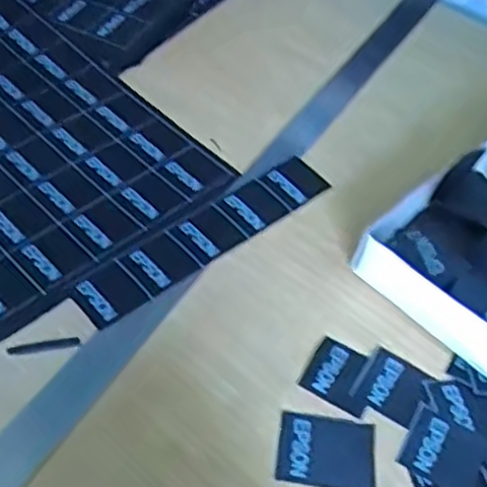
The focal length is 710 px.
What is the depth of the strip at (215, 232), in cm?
47.2
